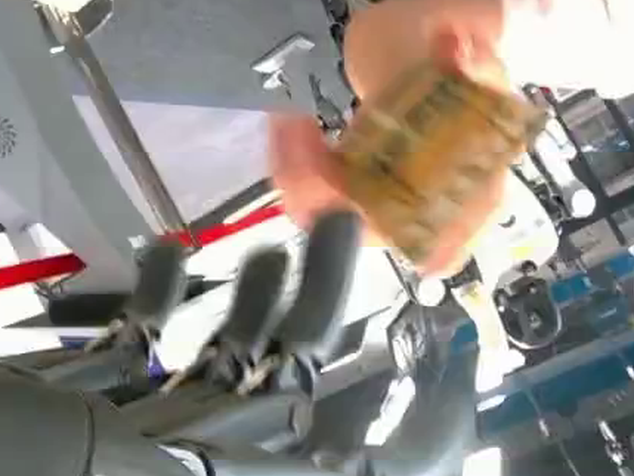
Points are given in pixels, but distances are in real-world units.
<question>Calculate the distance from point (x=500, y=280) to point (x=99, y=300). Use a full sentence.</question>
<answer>A straight line from point (x=500, y=280) to point (x=99, y=300) would be 1.22 m long.</answer>
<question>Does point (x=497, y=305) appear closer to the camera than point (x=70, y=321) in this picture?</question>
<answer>No</answer>
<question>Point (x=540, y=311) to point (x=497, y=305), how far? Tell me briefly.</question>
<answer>Straight-line distance, point (x=540, y=311) to point (x=497, y=305): 0.13 m.</answer>
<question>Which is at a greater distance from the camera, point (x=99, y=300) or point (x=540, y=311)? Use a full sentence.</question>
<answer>As for point (x=99, y=300) and point (x=540, y=311), the farther away is point (x=540, y=311).</answer>
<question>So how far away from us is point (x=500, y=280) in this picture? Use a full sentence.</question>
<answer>The depth of point (x=500, y=280) is 2.00 m.</answer>
